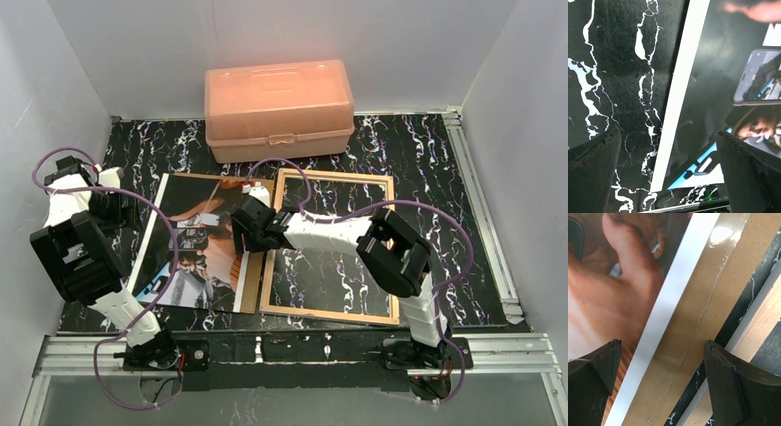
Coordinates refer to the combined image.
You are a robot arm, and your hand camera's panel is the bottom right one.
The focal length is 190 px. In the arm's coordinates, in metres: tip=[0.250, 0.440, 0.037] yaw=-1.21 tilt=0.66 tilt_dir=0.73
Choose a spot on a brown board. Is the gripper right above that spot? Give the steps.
Brown board: pixel (704, 315)
Where the gripper would land: (664, 340)
Error right in the image ~ 0.032 m
Error up in the image ~ 0.023 m
Image right, in the arm's axes = (cos(yaw), sin(yaw)) = (cos(-1.21), sin(-1.21)) = (0.353, -0.936)
Image up, in the arm's axes = (-sin(yaw), cos(yaw)) = (0.936, 0.353)
Move = error right * image right + error up * image up = 0.032 * (0.353, -0.936) + 0.023 * (0.936, 0.353) = (0.033, -0.022) m
Goal = tip + move = (0.250, 0.440) + (0.033, -0.022) = (0.283, 0.418) m
Distance to move = sqrt(0.033**2 + (-0.022)**2) = 0.040 m
Lined up (within 0.02 m)? 0.040 >= 0.02, so no
